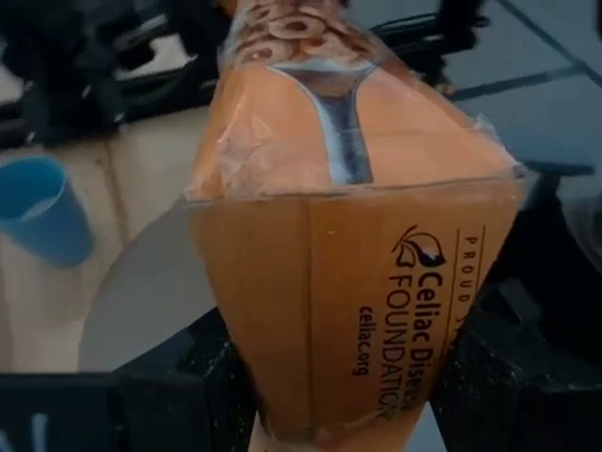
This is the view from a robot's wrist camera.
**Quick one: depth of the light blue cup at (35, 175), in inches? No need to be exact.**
16 in

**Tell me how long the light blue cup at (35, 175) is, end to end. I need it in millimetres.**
110 mm

